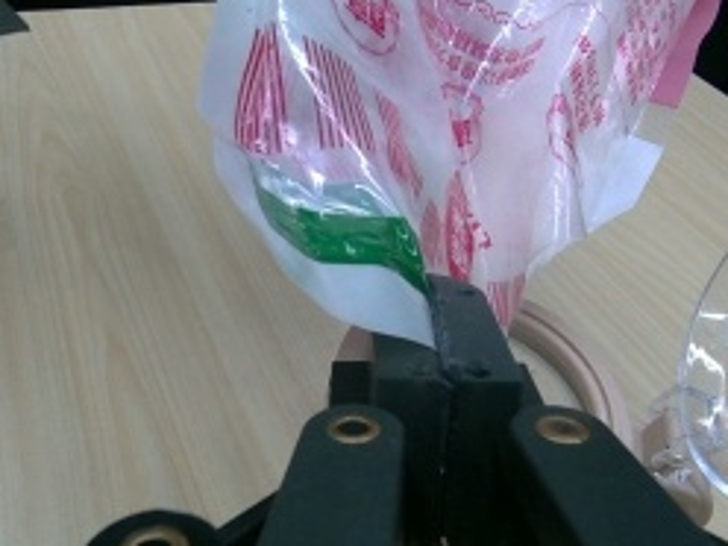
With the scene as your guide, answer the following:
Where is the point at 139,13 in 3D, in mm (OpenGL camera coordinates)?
(-168, 194, -479)

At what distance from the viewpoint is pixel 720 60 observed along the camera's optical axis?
1.46 metres

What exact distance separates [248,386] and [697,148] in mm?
389

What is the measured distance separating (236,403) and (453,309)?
172 millimetres

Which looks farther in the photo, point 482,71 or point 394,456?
point 482,71

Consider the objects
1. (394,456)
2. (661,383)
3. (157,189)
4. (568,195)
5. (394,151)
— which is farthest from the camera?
(157,189)

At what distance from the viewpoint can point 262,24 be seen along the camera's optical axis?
0.362 ft

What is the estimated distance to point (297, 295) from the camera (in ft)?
1.00

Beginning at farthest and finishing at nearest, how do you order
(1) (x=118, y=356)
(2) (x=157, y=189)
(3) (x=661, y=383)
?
(2) (x=157, y=189), (3) (x=661, y=383), (1) (x=118, y=356)

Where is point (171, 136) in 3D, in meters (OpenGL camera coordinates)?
(-0.113, 0.080, -0.376)

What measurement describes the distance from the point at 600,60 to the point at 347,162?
0.208 feet

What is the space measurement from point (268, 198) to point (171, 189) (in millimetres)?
249

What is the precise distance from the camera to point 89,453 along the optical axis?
0.23 meters

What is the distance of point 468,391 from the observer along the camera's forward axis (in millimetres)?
81

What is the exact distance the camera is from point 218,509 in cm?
22.5

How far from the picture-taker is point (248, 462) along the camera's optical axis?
0.24 meters

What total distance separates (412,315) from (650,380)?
243mm

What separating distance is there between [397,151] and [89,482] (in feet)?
0.57

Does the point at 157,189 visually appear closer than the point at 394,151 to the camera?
No

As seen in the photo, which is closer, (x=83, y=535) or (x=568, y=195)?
(x=568, y=195)

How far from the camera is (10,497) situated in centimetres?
21.6

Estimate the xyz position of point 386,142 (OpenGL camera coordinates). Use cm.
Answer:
(0.4, 2.4, -12.0)

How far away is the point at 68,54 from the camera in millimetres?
422
